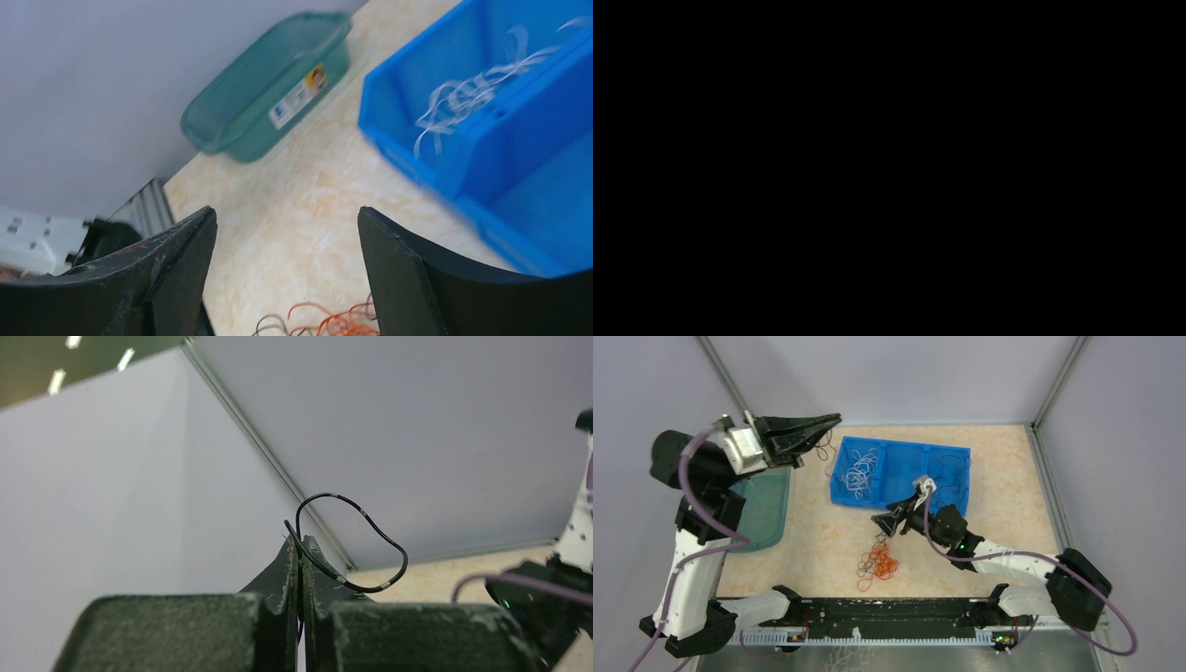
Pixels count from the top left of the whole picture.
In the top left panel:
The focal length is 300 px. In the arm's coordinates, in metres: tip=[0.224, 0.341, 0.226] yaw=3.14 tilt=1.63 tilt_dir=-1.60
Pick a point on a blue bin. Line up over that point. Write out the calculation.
Blue bin: at (489, 140)
Where the gripper would land: (395, 331)
Error right in the picture ≈ 0.128 m
Error up in the picture ≈ 0.102 m
Picture right, in the arm's axes = (cos(yaw), sin(yaw)) = (cos(3.14), sin(3.14)) = (-1.000, 0.002)
Picture up, in the arm's axes = (-sin(yaw), cos(yaw)) = (-0.002, -1.000)
Move = error right * picture right + error up * picture up = 0.128 * (-1.000, 0.002) + 0.102 * (-0.002, -1.000) = (-0.128, -0.102) m
Target = tip + move = (0.224, 0.341) + (-0.128, -0.102) = (0.096, 0.239) m
Length of the move = sqrt((-0.128)^2 + (-0.102)^2) = 0.164 m
Lined up before the move (within 0.02 m)? 0.164 >= 0.02, so no
